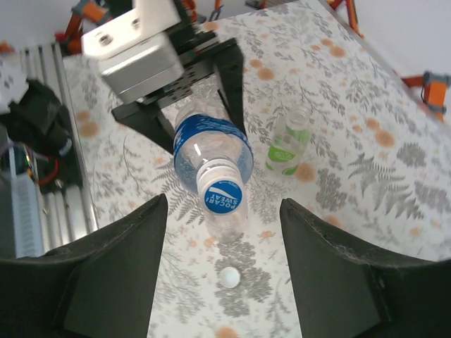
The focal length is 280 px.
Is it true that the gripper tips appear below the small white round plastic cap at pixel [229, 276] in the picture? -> No.
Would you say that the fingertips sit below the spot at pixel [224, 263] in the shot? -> No.
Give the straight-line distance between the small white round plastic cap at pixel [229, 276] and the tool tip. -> 0.316 meters.
